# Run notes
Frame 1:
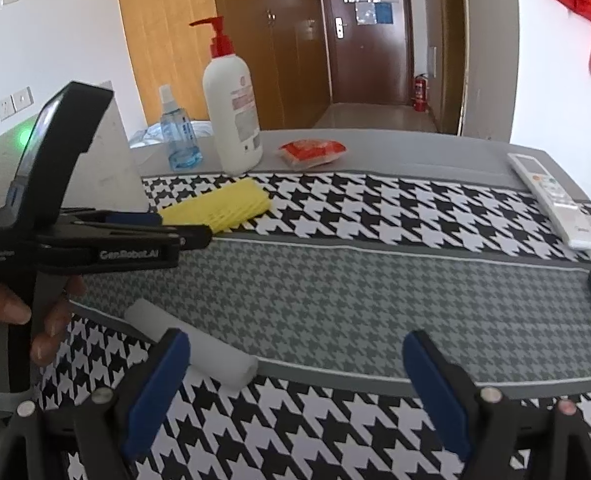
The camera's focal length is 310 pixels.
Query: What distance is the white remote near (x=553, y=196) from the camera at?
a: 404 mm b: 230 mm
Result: b
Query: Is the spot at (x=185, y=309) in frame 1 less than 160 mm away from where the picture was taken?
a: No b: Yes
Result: a
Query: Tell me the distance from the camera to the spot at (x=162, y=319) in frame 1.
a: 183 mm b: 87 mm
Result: a
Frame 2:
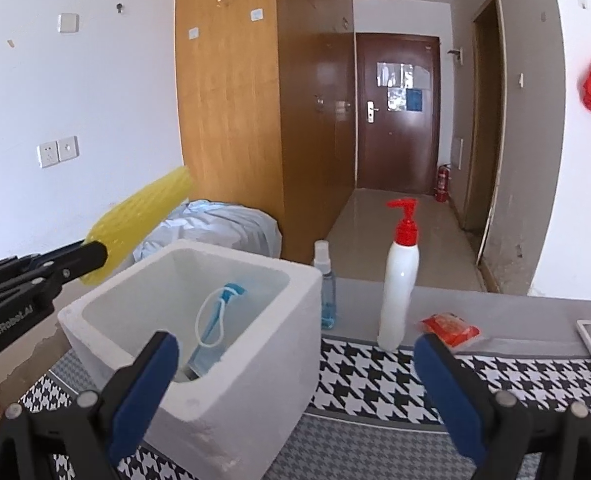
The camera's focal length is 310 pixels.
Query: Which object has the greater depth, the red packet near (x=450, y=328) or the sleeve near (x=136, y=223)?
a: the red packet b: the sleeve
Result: a
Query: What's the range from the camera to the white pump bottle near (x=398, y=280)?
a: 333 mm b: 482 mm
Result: a
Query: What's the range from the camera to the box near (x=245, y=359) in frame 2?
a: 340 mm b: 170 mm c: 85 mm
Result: b
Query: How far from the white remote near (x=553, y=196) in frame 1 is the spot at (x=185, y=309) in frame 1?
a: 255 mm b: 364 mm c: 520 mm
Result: b
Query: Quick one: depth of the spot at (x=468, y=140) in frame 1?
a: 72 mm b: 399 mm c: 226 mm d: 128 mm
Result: b
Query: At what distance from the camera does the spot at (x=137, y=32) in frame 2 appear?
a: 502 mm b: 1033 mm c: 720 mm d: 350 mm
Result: b
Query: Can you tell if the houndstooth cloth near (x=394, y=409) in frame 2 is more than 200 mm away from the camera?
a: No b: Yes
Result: b
